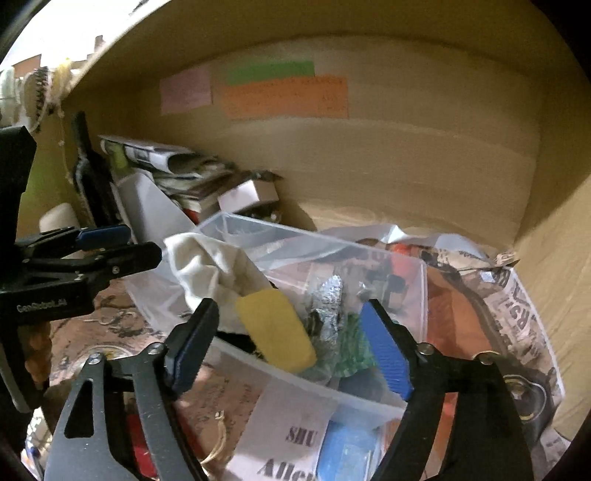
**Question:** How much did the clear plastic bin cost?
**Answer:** Can't tell from the photo.

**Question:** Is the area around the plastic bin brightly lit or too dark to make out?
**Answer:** Lit well enough to see clearly.

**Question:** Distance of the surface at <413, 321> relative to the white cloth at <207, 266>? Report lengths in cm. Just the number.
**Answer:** 17.8

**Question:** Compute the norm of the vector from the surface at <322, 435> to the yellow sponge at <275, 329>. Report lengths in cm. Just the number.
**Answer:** 10.4

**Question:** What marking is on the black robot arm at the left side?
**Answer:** It has small, light-coloured lettering that appears to read "GenRobot.AI".

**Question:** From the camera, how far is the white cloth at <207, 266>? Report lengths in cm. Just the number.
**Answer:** 17.6

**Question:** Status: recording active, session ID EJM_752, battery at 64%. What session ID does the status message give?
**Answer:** The session ID is EJM_752.

